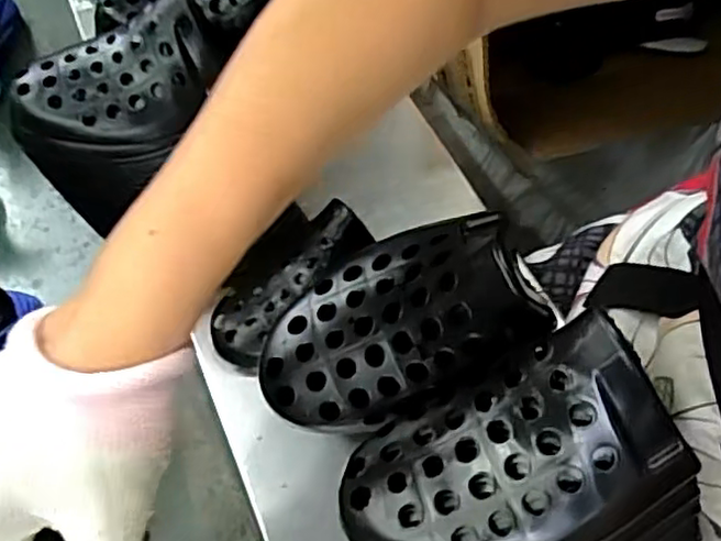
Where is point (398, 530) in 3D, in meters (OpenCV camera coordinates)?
(0.015, 0.102, 0.270)

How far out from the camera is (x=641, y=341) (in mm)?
397

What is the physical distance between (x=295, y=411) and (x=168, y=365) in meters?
0.09

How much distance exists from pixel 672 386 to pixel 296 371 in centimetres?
18.5

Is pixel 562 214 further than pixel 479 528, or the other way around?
pixel 562 214

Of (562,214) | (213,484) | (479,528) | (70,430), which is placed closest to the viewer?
(70,430)

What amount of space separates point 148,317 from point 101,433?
42mm

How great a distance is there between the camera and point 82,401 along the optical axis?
0.24 meters

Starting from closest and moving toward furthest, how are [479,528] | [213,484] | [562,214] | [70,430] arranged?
[70,430]
[479,528]
[213,484]
[562,214]

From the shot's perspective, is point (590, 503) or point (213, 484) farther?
point (213, 484)

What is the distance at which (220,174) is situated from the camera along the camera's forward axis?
0.26 meters

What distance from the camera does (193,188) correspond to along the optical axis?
0.26 metres

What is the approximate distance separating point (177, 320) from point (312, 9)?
0.413ft

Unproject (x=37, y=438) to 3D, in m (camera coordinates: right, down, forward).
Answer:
(-0.105, 0.056, 0.238)

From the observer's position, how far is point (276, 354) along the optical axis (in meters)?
0.34

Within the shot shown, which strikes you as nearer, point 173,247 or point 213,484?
point 173,247

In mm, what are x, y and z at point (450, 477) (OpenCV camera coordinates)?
(35, 82, 274)

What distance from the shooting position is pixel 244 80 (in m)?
0.27

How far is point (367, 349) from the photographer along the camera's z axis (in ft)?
1.04

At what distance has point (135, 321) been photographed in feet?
0.81

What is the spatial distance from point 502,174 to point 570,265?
0.29 m

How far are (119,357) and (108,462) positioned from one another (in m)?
0.04

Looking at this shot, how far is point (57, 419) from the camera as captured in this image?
238mm
